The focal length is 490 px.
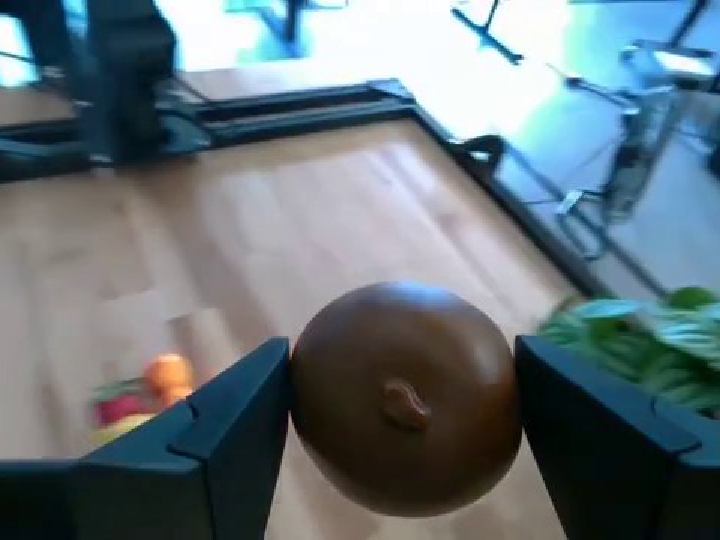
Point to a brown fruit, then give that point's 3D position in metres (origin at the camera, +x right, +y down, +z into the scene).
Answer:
(401, 393), at (0.007, 0.020, 0.080)

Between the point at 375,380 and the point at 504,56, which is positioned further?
the point at 504,56

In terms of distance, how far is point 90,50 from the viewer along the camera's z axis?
449 millimetres

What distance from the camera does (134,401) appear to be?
35.1 centimetres

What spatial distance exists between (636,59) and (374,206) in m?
3.418

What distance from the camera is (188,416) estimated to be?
0.222 feet

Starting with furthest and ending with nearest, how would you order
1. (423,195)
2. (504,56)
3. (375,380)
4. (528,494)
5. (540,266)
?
1. (504,56)
2. (423,195)
3. (540,266)
4. (528,494)
5. (375,380)

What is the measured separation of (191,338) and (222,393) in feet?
1.195

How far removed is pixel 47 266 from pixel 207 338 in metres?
0.165

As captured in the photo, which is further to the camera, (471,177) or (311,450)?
(471,177)

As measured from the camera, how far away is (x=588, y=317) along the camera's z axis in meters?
0.414

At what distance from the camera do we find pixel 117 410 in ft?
1.114

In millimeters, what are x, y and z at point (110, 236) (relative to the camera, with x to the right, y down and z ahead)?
(-244, -33, 473)

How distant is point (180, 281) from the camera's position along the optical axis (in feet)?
1.488

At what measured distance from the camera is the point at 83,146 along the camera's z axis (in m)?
0.515

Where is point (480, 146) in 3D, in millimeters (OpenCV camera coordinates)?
(162, -165, 646)

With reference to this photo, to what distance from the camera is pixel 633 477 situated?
65 mm

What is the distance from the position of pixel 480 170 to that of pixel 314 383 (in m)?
0.592
